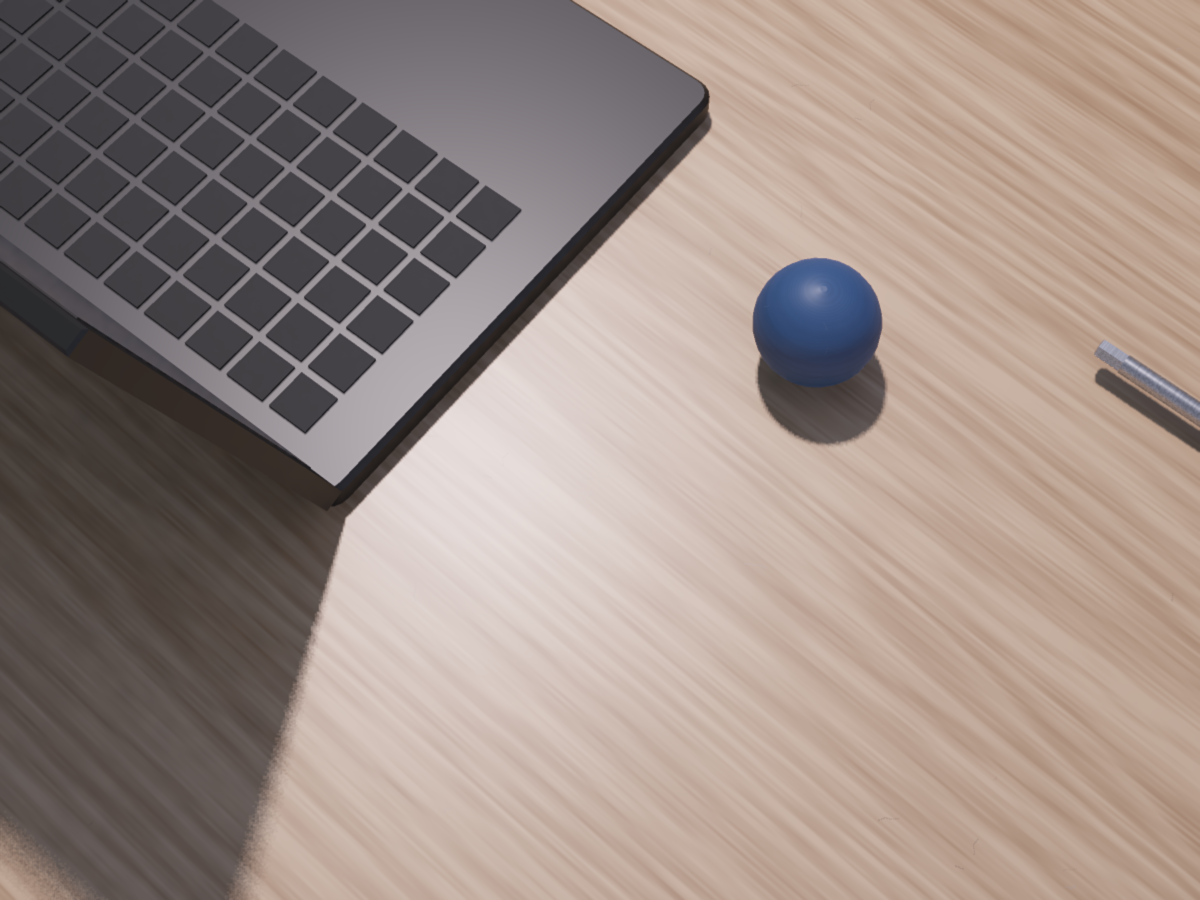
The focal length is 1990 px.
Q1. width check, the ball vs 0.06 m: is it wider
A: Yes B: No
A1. B

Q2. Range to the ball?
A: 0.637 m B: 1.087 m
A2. A

